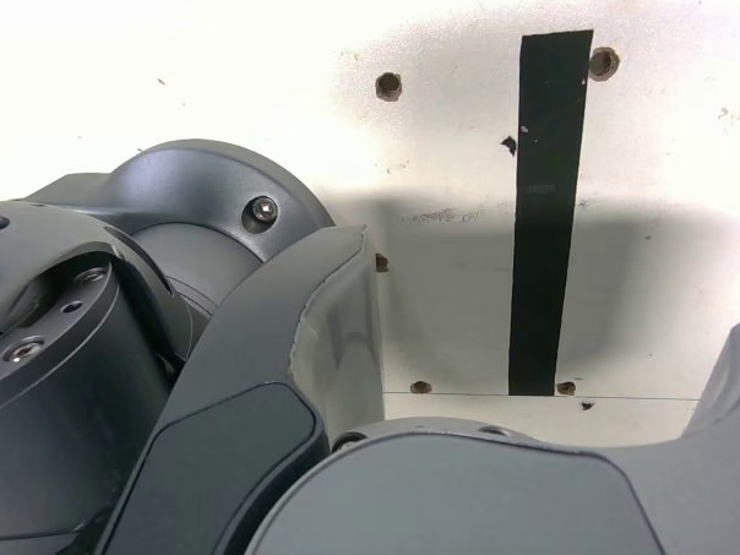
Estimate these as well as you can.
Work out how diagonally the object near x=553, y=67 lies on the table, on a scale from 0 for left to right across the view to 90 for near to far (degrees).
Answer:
83 deg.
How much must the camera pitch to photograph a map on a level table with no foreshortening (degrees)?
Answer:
35 deg.
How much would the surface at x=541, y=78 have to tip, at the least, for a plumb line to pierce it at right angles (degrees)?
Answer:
0 deg.
